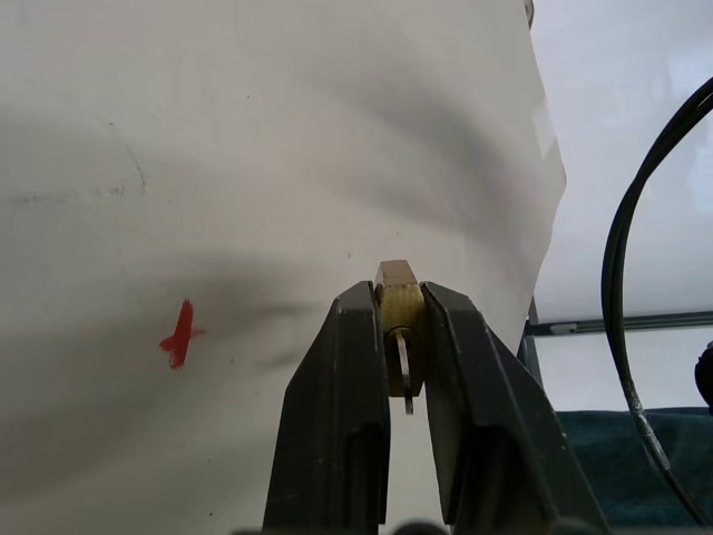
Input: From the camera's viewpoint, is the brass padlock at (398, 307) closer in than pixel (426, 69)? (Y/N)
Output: Y
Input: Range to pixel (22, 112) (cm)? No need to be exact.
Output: About 9 cm
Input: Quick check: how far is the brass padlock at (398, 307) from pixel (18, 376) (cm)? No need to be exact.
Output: About 7 cm
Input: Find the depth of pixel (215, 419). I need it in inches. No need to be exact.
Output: About 4 in
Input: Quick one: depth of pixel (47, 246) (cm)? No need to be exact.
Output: About 9 cm
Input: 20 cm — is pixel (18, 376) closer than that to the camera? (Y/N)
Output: Y
